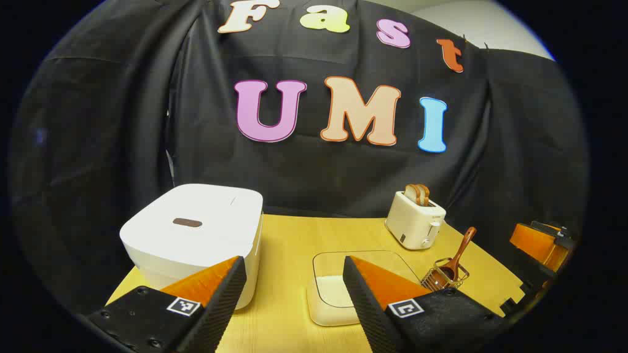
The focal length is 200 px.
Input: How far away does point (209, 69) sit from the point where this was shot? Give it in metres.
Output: 0.639 m
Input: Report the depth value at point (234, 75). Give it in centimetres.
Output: 67.4 cm
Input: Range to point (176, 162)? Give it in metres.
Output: 0.686 m
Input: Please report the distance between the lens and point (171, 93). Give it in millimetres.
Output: 597 mm
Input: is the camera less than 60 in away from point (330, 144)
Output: yes
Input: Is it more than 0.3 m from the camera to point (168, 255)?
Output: no
